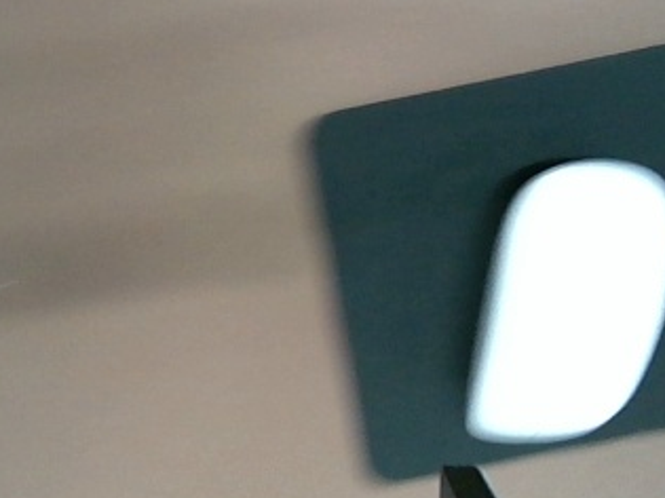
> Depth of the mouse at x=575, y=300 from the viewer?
about 0.289 m
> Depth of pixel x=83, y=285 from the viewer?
about 0.280 m
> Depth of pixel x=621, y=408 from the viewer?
about 0.342 m
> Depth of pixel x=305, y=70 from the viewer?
about 0.257 m
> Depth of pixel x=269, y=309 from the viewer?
about 0.296 m
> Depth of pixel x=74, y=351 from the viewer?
about 0.292 m
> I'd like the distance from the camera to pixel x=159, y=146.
about 0.261 m
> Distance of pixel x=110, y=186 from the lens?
about 0.265 m
